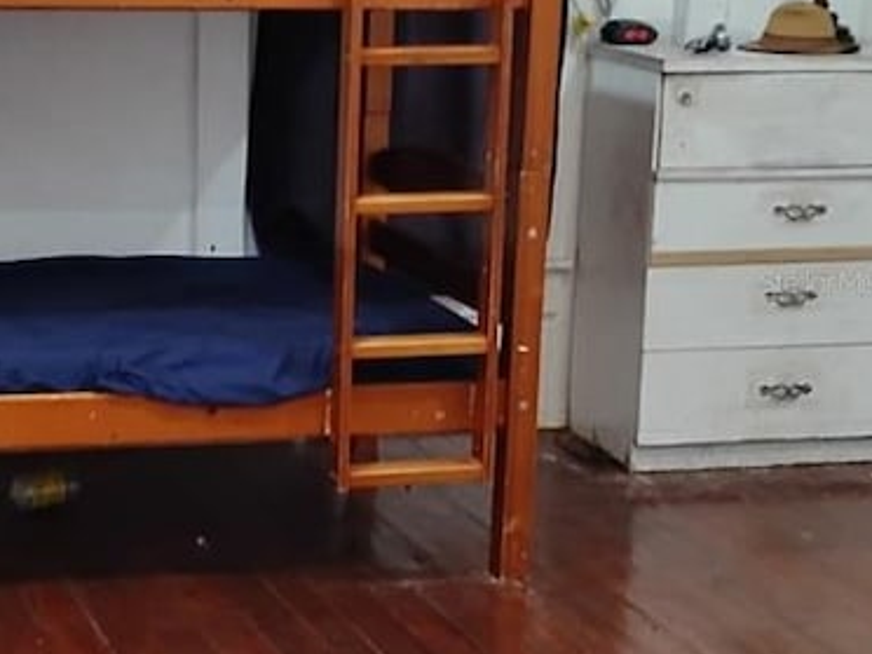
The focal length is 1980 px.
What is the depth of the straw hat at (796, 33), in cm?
435.5
